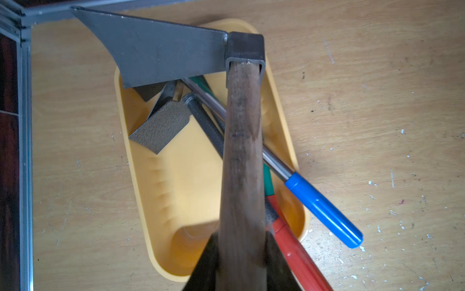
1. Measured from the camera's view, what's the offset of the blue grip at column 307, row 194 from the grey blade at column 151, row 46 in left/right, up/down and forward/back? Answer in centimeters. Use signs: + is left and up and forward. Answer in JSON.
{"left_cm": -15.8, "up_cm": -13.0, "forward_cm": 8.8}
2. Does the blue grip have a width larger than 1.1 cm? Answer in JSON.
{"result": true}
